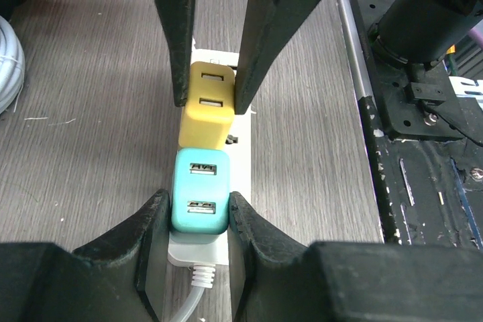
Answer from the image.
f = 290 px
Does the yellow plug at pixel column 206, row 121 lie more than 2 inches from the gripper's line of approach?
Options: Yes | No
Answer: No
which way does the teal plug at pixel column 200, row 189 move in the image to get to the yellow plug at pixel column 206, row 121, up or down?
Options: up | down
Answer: up
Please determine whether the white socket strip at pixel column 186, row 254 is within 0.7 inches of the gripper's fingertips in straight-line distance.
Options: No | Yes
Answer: No
